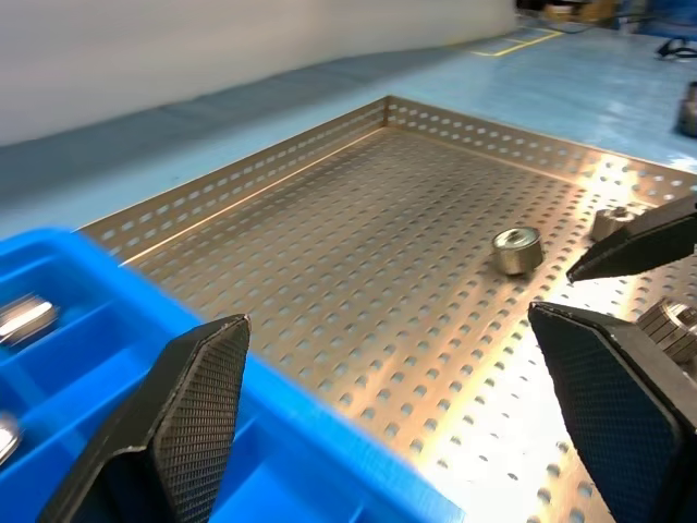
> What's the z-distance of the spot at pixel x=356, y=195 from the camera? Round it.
41 cm
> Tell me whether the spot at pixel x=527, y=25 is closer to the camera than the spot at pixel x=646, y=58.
no
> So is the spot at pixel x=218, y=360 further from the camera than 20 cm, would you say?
no
